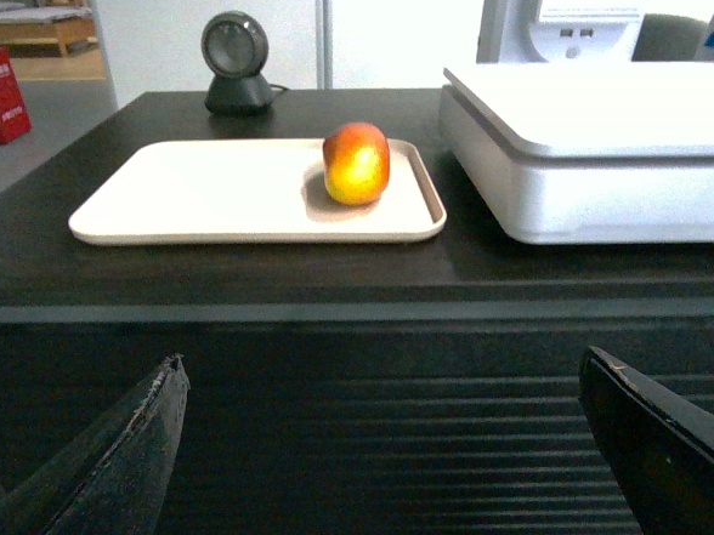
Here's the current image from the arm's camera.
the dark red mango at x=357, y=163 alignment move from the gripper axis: 1.0cm right / 7.0cm down
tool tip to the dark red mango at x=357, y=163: 31.7cm
